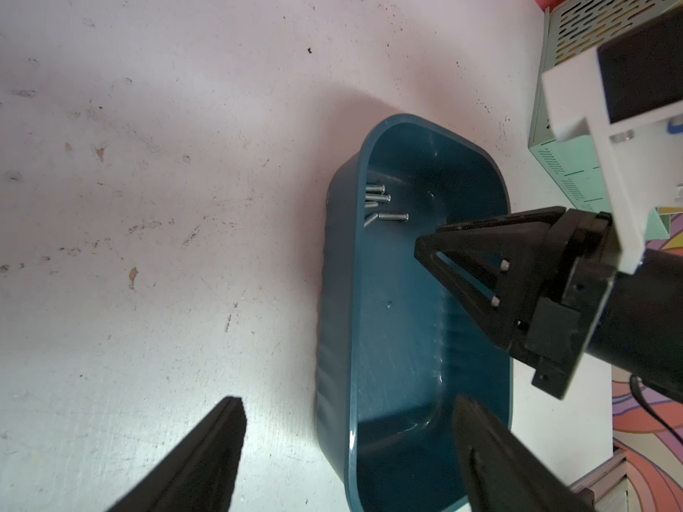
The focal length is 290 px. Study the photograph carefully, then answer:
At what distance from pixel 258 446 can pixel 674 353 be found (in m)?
0.222

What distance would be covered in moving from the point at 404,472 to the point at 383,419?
3.6cm

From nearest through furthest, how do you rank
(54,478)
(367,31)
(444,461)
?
(54,478) → (444,461) → (367,31)

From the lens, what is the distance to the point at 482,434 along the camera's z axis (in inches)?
3.02

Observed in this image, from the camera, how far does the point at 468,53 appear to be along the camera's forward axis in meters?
0.330

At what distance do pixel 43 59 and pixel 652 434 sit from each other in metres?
0.935

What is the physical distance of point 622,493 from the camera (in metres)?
0.533

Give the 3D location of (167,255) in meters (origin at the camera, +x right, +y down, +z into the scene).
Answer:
(-0.099, 0.000, 0.165)

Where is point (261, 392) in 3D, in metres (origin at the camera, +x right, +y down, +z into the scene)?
(-0.052, 0.084, 0.190)

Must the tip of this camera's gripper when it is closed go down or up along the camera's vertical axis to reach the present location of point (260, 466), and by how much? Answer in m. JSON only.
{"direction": "down", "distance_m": 0.078}

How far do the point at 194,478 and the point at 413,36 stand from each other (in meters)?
0.350

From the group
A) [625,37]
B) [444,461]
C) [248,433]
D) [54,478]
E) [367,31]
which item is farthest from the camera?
[367,31]

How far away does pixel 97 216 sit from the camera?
149mm

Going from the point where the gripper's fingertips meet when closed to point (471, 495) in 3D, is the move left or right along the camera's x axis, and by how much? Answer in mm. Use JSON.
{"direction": "right", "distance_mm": 36}

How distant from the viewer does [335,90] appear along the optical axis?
22.9 centimetres

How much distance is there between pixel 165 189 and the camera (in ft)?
0.542

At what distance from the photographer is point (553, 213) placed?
0.570 feet

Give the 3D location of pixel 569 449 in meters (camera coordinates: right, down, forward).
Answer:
(0.343, 0.272, 0.427)

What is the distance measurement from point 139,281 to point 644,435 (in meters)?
0.857

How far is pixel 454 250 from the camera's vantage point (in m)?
0.188

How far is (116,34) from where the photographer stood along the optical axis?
0.156 m

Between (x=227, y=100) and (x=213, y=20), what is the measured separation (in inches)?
1.87

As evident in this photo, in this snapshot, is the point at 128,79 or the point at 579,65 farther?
the point at 128,79

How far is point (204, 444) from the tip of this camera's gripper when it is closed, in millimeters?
43

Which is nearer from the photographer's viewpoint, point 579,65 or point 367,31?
point 579,65

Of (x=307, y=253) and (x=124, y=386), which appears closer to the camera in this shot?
(x=124, y=386)

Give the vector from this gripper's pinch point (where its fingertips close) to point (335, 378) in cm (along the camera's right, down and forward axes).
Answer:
(-0.5, 2.1, 8.0)
